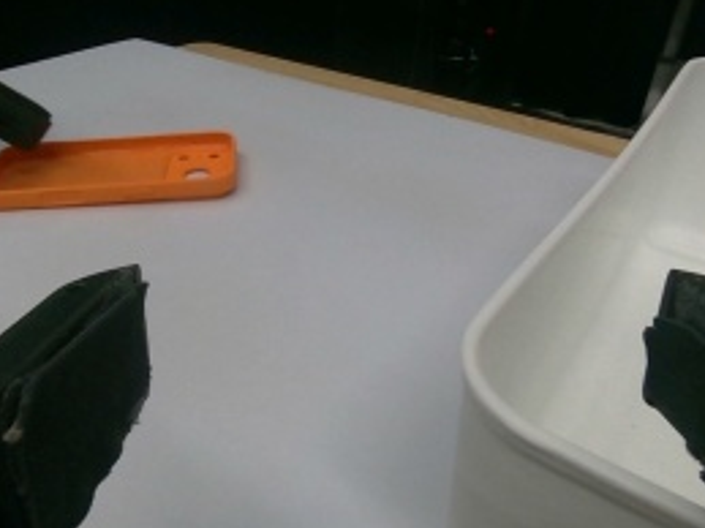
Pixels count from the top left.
Prompt: Let me know whether the surface at (507, 507) is farther from the camera than 4.8 centimetres. Reply YES or NO.
Response: YES

Prompt: how far away is the surface at (213, 352) from the camera in this shot
[centimeters]
Response: Maybe 24.4 centimetres.

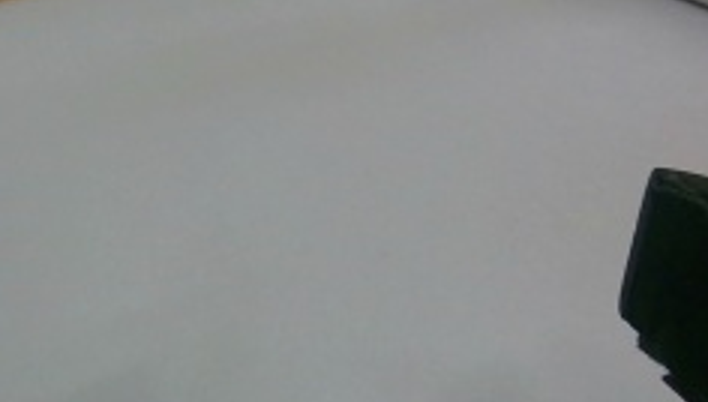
Prompt: Let me know whether the surface at (103, 241) is farther from the camera than 10 centimetres. Reply YES or NO.
Response: YES

Prompt: how far away is the surface at (88, 241) from the camera in this shot
[centimeters]
Response: Maybe 21.7 centimetres.

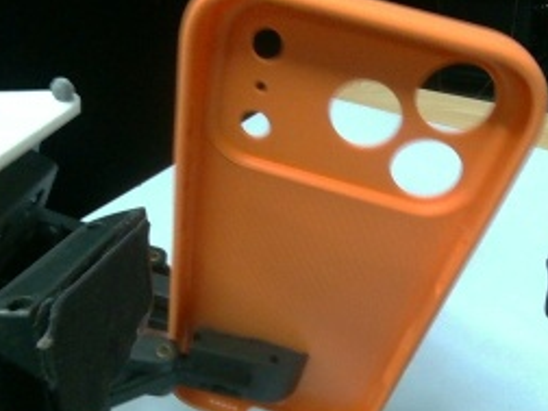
Prompt: Let me know whether the surface at (109, 20) is farther from the camera than 200 centimetres. Reply YES or NO.
Response: NO

Prompt: how far away is the surface at (94, 401) from the camera in this shot
[centimeters]
Response: Maybe 7.2 centimetres.

